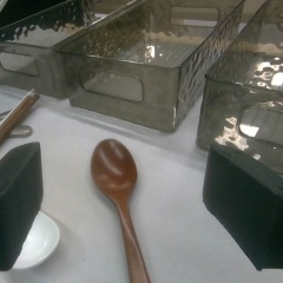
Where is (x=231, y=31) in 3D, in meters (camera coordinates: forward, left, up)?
(0.377, -0.122, 0.152)

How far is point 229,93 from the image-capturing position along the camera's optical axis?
0.21m

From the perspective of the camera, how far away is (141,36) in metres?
0.49

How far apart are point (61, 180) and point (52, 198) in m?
0.02

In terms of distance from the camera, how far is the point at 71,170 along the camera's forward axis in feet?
0.82

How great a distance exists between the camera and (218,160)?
0.312ft

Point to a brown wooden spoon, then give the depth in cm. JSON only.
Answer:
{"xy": [118, 190], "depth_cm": 21.4}

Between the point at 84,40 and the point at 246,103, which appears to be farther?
the point at 84,40

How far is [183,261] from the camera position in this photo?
184 millimetres

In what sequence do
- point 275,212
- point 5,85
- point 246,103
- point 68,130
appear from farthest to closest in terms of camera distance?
point 5,85 > point 68,130 > point 246,103 > point 275,212

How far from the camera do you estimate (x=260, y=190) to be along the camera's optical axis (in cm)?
7.7

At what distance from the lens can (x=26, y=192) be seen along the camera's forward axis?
0.08 metres

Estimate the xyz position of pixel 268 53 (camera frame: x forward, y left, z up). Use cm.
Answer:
(42.0, -18.7, 13.2)

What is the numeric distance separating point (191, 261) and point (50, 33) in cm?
46.8

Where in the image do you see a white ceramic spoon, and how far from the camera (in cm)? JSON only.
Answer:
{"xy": [34, 239], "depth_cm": 18.4}

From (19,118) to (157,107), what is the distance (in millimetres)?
176

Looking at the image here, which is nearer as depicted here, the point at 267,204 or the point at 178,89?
the point at 267,204

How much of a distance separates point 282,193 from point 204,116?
0.17m

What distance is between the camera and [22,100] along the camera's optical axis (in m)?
0.33
